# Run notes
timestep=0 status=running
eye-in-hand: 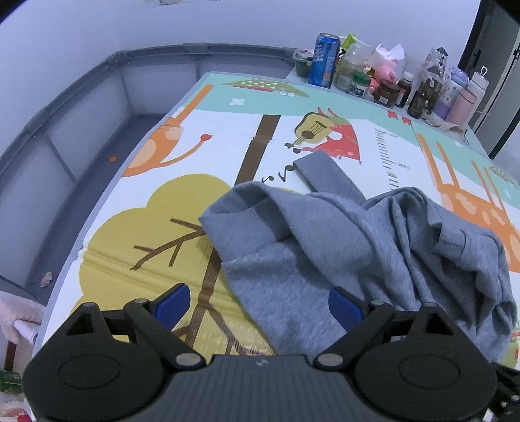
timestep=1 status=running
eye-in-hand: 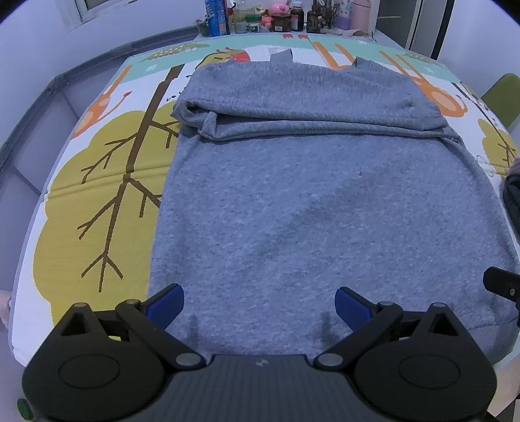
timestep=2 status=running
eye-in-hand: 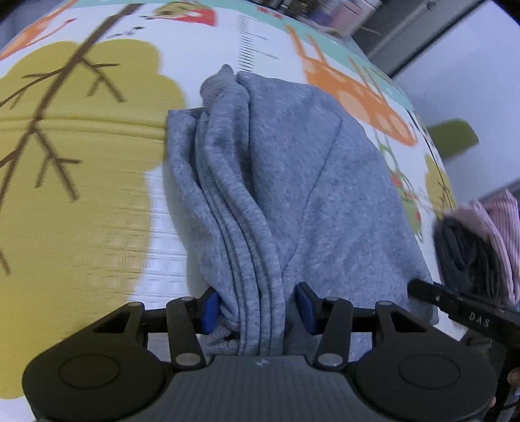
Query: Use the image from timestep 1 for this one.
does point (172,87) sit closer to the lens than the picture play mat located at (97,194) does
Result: no
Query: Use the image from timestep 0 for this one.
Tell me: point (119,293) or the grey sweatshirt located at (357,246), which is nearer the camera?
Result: Looks like the grey sweatshirt located at (357,246).
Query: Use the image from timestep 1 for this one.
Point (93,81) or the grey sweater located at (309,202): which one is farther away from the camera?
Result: Point (93,81) is further.
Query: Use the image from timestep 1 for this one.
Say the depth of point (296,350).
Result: Roughly 6.7 inches from the viewpoint.
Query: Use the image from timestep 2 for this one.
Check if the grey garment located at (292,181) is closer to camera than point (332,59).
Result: yes
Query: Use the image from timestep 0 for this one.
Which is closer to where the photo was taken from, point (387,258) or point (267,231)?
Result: point (387,258)
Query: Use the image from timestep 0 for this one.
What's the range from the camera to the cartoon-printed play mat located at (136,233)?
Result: The camera is 11.7 inches from the cartoon-printed play mat located at (136,233).
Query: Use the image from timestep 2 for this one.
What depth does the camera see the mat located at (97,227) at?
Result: Roughly 6.2 inches.
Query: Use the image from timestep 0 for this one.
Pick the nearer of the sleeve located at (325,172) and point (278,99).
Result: Should be the sleeve located at (325,172).
